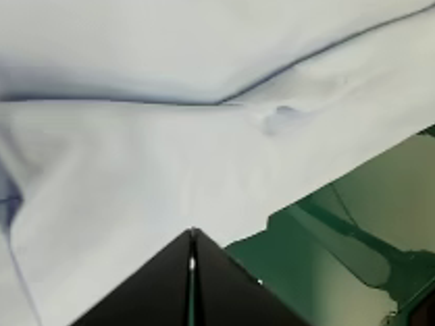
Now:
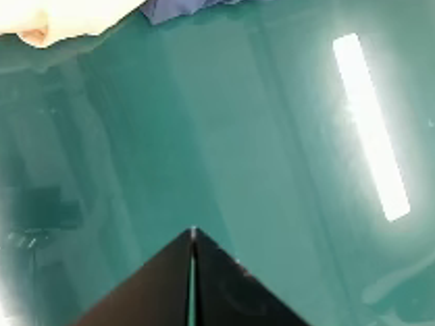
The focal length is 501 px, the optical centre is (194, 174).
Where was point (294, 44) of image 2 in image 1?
out of view
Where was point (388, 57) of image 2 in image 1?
out of view
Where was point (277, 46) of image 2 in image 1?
out of view
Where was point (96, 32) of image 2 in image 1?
out of view
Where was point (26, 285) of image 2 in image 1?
out of view
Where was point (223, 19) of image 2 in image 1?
out of view
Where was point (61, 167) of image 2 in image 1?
out of view
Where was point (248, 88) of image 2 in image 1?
out of view
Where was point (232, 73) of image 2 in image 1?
out of view
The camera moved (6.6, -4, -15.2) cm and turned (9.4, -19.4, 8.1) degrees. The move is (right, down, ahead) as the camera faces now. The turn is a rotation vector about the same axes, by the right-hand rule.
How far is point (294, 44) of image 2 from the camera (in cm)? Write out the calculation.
Match in image 1: out of view, so can't triangulate
Estimated depth: about 46.4 cm
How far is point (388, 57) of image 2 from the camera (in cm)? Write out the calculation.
Match in image 1: out of view, so can't triangulate
Estimated depth: about 49.3 cm
